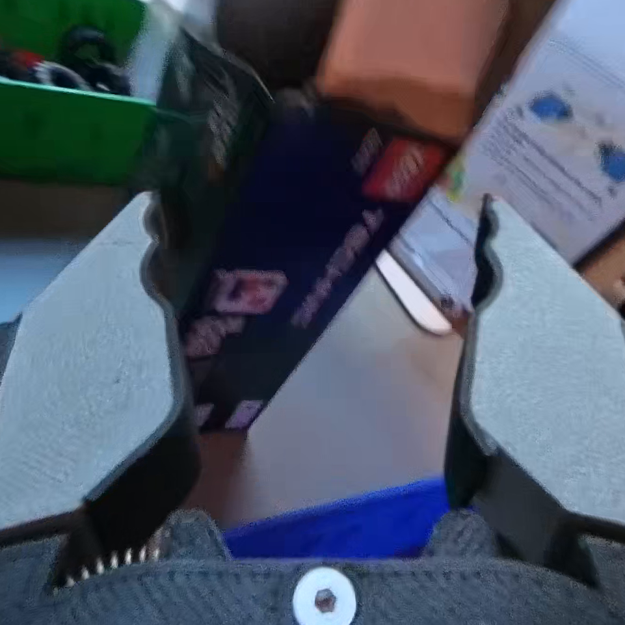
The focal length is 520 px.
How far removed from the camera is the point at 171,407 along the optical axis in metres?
0.077

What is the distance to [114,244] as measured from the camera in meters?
0.108

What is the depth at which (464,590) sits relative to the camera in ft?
0.180

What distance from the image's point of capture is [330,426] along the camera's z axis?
0.429 meters

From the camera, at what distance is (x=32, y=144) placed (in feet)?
1.314

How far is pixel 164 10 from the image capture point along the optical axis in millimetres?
498

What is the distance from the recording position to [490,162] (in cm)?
46.8

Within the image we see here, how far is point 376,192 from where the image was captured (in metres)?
0.223

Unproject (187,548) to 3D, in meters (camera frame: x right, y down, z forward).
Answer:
(-0.014, 0.025, 0.062)

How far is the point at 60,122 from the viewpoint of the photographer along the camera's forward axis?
390mm
